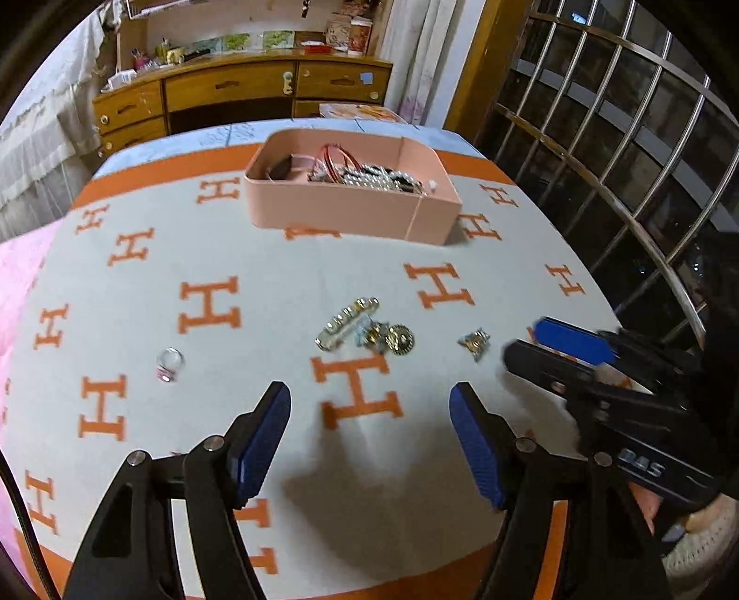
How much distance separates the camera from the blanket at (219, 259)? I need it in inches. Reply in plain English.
Roughly 7.9in.
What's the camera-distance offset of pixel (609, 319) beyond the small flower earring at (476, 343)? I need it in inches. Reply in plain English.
Close to 2.2in.
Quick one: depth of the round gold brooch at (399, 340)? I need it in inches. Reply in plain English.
About 7.3in from the camera.
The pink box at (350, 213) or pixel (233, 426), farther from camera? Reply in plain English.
That would be the pink box at (350, 213).
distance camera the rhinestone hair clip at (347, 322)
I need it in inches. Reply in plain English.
I'd say 7.4in.
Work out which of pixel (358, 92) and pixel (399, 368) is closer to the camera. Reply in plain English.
I'd say pixel (399, 368).
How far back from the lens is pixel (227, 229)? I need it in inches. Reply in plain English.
It's roughly 8.7in from the lens.
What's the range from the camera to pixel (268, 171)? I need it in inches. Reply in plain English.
I'd estimate 9.6in.
